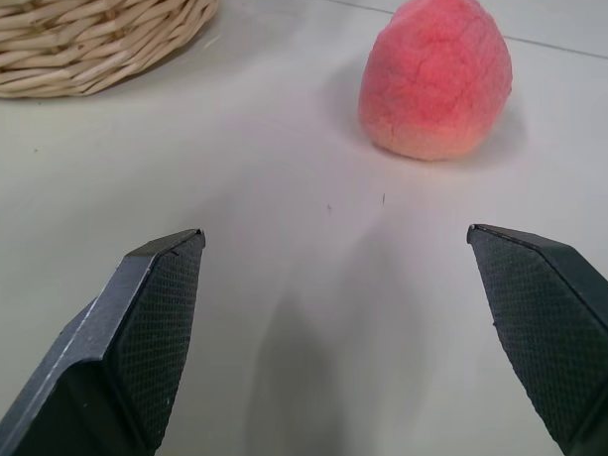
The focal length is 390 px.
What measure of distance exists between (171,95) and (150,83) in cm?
1.7

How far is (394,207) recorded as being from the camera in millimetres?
165

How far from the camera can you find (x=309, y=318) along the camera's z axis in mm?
132

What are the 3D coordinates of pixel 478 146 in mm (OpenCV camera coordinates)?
(85, -40, 190)

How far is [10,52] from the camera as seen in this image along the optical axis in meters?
0.18

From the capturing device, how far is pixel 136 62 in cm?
21.0

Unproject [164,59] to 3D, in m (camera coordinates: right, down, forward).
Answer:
(-0.084, -0.101, 0.231)

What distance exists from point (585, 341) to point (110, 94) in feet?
0.76

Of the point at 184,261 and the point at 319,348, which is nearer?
the point at 184,261

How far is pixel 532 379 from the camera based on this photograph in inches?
2.98

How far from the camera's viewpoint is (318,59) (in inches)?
9.50

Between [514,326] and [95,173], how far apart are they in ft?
0.57

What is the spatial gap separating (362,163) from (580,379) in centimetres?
13.3

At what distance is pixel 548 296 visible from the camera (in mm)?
72

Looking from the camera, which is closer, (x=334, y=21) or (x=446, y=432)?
(x=446, y=432)

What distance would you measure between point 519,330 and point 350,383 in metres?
0.06

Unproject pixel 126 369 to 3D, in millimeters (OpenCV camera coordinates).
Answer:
(-28, 22, 60)

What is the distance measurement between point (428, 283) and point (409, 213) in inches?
1.34

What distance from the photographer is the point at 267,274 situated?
0.14 m

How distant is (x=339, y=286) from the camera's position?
0.461 ft

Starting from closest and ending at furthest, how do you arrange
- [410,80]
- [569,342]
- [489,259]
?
1. [569,342]
2. [489,259]
3. [410,80]

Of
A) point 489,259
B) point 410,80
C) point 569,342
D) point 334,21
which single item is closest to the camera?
point 569,342

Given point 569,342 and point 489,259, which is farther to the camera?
point 489,259
